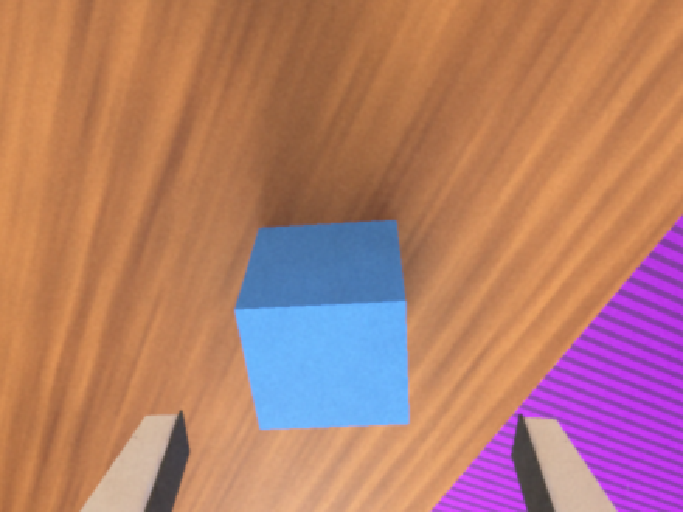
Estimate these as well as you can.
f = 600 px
i need the depth for the cube at pixel <326, 326>
Use centimeters. No need to be exact. Say it as you would aloud.
Twelve centimetres.
What's the depth to the spot at pixel <297, 98>, in centimeters? No need to be exact. Say it as you would aloud.
Thirteen centimetres.
Order the spot at pixel <598, 81> and the spot at pixel <24, 388> by distance to the camera: which is closest?
The spot at pixel <598, 81>.
The spot at pixel <447, 360>: more than 11 centimetres from the lens or not? Return a boolean.
True
How far off is the spot at pixel <176, 103> from whoever took this picture, in centimeters? No need to be exact. Say it as you would aloud.
Thirteen centimetres.
What is the depth value of the spot at pixel <76, 411>, in centimeters? No need to be exact. Say it as you would aloud.
Eighteen centimetres.
Work out how far the spot at pixel <461, 31> is from the camera's viewpoint. Use centimeters. No need to be exact. Say it as you would aloud.
Twelve centimetres.
